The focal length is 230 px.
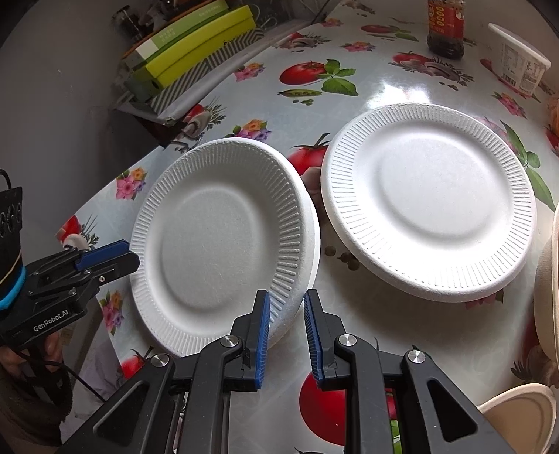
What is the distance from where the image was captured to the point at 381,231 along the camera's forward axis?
133 millimetres

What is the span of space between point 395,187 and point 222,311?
151 millimetres

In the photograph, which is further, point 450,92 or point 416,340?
point 450,92

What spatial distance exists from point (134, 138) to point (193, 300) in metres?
1.081

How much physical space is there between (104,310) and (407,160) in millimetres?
354

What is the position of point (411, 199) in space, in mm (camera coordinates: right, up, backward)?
(93, 20, -140)

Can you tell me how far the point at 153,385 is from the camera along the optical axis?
0.165ft

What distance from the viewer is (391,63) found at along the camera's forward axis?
0.222m

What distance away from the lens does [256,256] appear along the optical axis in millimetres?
150

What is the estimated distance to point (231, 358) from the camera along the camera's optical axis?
0.070 m

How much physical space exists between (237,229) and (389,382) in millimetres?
135

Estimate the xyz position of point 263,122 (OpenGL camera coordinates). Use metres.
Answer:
(-0.018, 0.115, -0.232)

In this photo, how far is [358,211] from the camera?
0.467ft

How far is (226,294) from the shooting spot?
0.489 feet

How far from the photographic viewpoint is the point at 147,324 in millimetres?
154

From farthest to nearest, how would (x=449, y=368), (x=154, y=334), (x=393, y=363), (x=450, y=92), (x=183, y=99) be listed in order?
1. (x=183, y=99)
2. (x=450, y=92)
3. (x=154, y=334)
4. (x=449, y=368)
5. (x=393, y=363)

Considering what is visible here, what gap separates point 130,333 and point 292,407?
17.4cm

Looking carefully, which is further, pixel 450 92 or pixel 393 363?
pixel 450 92

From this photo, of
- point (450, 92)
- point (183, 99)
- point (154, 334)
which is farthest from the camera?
point (183, 99)

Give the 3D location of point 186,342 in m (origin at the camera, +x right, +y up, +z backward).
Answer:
(-0.069, -0.084, -0.141)

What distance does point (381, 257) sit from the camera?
0.396 feet

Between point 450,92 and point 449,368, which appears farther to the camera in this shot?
point 450,92

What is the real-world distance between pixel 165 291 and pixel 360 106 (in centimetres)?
25.4
